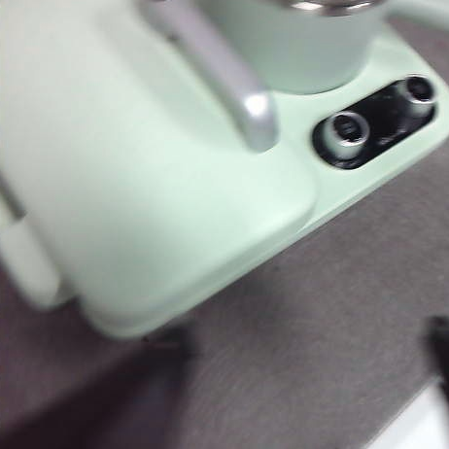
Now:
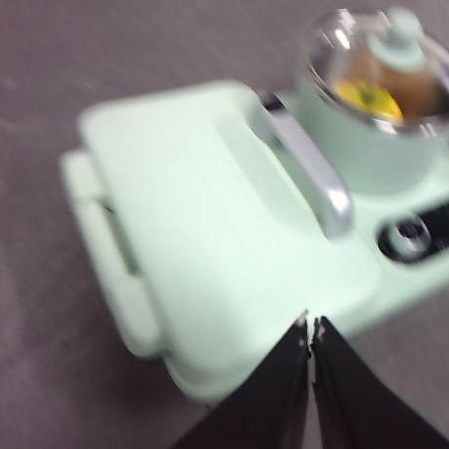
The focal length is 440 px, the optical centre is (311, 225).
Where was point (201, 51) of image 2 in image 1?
out of view
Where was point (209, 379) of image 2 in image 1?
[133, 320]
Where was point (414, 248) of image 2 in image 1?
[351, 146]
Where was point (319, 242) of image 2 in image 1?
[242, 155]
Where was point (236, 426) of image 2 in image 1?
on the gripper
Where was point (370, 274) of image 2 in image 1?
[303, 183]
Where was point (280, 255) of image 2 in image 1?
[197, 174]
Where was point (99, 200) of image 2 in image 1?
out of view
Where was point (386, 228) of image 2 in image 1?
[320, 127]
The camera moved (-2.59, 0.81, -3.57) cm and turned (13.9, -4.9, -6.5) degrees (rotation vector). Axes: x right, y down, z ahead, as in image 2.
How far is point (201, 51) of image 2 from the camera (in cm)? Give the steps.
Same point in image 1: out of view, so can't triangulate
Depth by eye ≈ 61.1 cm
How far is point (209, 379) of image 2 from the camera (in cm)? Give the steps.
Same point in image 1: (133, 320)
Lens distortion: small
Without the rotation = (133, 320) rotated by (-13.9, 4.9, 6.5) degrees = (147, 414)
Disparity in x = 147 − 209 = -62 px
Pixels from centre = 147 − 311 = -164 px
Depth = (focal length × move right − pixels from centre × move ahead) ÷ disparity = (440 × (-2.59) − (-164) × (-3.57)) ÷ (-62) = (-1139.6 − 585.48) ÷ (-62) = -1725.08 ÷ (-62) = 27.8 cm
